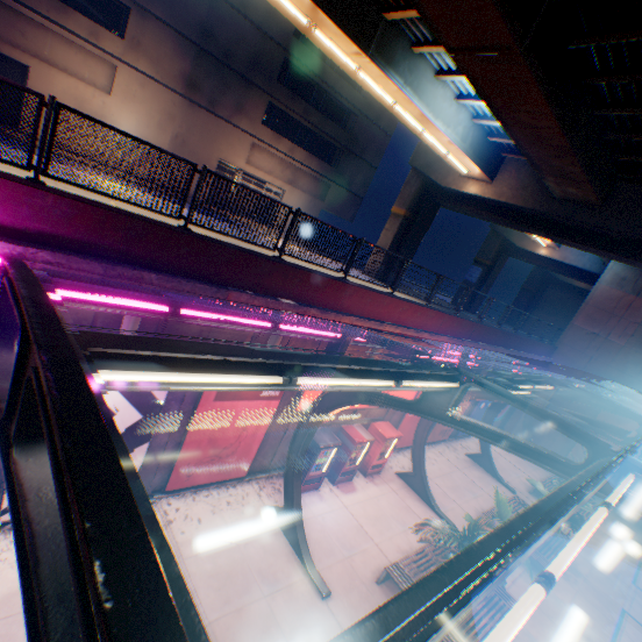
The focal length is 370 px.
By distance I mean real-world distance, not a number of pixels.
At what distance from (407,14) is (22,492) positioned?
1515cm

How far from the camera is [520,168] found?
20010 millimetres

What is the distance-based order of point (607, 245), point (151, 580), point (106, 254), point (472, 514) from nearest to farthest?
point (151, 580) < point (106, 254) < point (472, 514) < point (607, 245)

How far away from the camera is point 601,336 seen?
25077 mm

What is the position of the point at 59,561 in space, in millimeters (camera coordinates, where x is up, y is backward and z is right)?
(-1231, -1816, -1339)

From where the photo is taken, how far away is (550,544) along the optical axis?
50.3 feet

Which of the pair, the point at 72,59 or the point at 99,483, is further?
the point at 72,59

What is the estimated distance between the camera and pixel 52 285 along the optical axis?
531 centimetres

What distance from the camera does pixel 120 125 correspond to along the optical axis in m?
22.6

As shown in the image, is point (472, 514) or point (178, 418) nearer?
point (178, 418)

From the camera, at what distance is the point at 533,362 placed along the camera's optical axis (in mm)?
19676

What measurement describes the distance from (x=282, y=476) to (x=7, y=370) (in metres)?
9.87

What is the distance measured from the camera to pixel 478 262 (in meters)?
35.7

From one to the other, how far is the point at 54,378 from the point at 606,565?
75.6 ft

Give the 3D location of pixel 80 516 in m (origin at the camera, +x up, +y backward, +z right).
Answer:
(-0.74, -1.35, -0.91)

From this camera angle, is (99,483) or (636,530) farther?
(636,530)

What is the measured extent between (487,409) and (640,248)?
1022 centimetres

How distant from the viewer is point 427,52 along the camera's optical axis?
13.7 metres

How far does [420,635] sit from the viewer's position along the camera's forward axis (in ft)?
5.05

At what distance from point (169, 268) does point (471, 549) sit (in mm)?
6843

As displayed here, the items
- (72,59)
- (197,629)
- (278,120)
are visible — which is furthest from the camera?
(278,120)

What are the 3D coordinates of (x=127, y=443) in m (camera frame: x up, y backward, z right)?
(-0.62, -1.82, -0.98)

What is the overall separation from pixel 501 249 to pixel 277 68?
957 inches
